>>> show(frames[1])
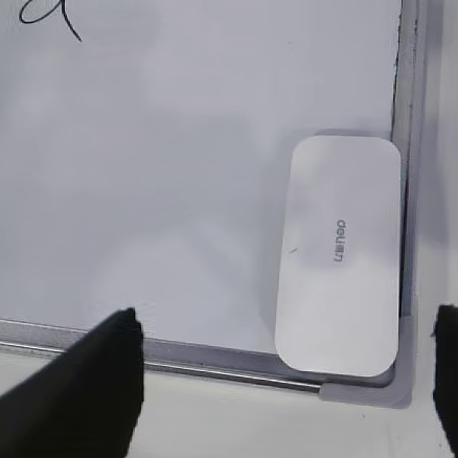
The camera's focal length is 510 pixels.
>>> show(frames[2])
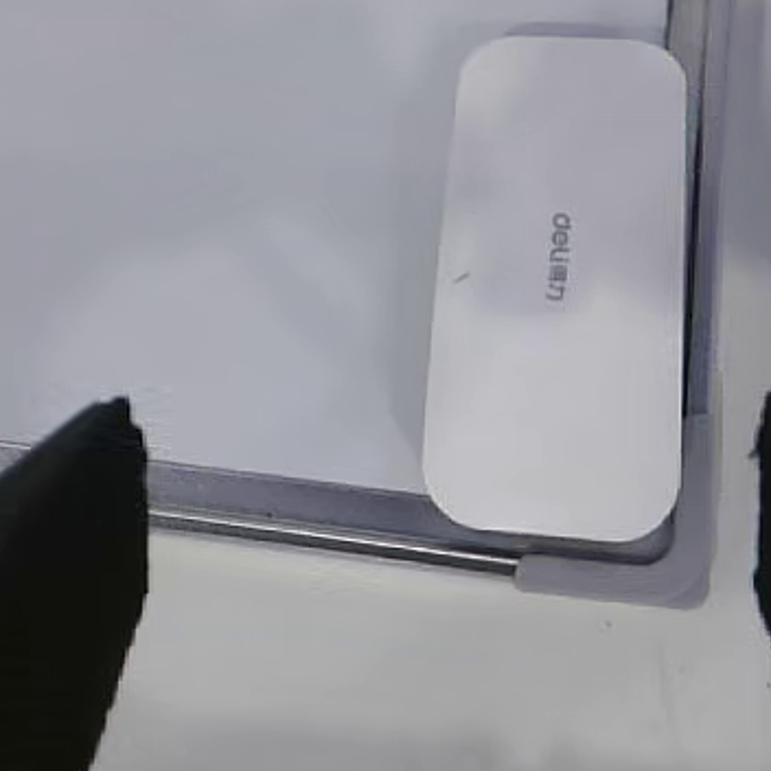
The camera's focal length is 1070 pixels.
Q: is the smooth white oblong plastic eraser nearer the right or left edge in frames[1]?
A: right
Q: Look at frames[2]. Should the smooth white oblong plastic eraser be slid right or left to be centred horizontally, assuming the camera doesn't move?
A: left
